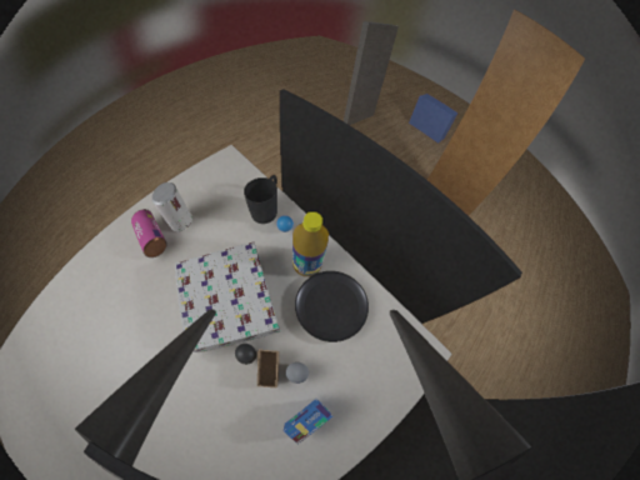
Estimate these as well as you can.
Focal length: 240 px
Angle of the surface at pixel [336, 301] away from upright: 90 degrees
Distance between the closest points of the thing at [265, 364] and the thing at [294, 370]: 1.5 centimetres
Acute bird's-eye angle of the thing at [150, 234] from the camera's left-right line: 46 degrees
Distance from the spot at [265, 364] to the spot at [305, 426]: 14.6 centimetres
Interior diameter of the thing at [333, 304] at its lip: 15.3 centimetres
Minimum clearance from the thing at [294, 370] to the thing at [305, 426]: 4.3 centimetres
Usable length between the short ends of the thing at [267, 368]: 6.7 centimetres
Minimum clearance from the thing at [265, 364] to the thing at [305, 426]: 6.6 centimetres
